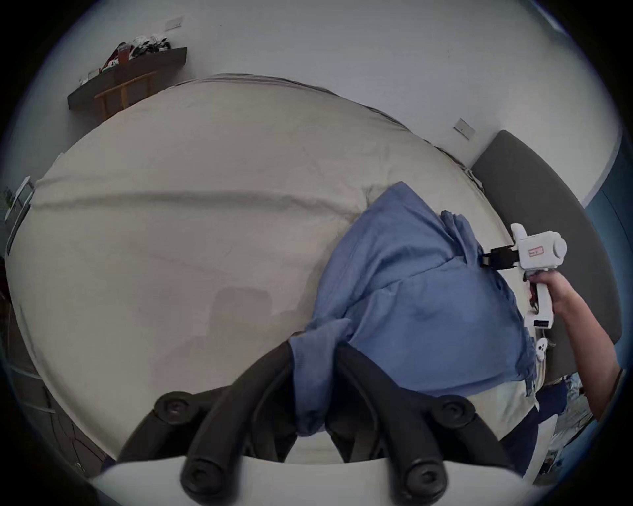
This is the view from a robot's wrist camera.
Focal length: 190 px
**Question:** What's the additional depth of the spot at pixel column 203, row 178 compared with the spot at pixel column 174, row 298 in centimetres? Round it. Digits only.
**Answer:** 9

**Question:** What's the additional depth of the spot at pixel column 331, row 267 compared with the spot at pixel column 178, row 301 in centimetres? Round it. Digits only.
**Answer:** 6

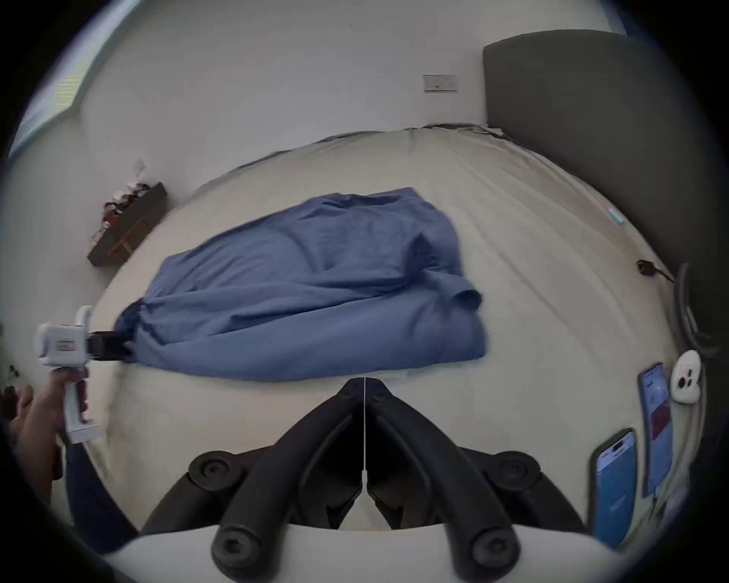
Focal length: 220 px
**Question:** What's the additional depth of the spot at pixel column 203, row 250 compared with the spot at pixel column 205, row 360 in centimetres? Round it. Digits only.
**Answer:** 20

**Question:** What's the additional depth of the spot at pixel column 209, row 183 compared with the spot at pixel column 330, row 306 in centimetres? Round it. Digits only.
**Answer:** 83

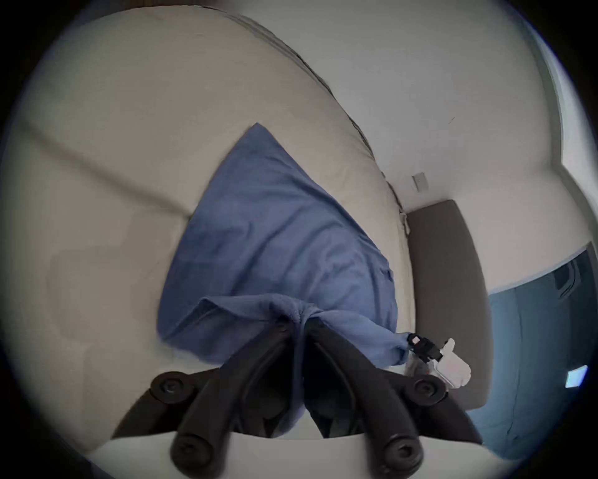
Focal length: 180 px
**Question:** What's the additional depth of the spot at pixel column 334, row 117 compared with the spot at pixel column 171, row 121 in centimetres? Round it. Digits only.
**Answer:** 52

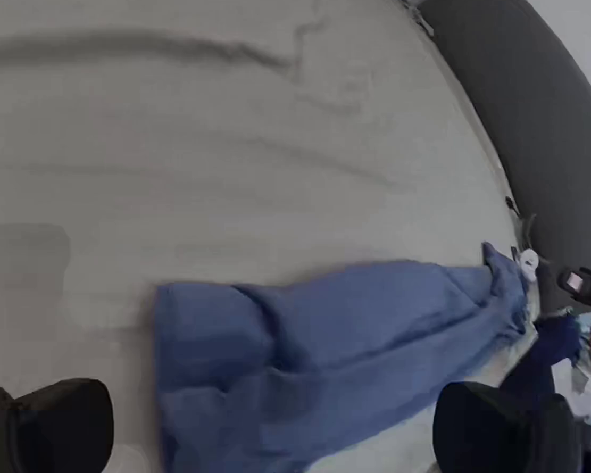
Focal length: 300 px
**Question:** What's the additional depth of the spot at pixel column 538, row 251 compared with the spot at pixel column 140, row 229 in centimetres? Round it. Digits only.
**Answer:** 70

